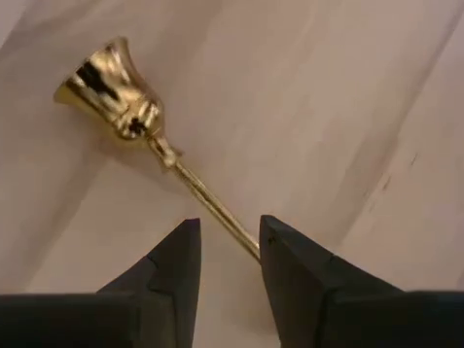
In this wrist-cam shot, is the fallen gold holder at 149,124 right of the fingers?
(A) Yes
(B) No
(B) No
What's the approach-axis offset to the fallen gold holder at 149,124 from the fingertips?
1.9 cm.
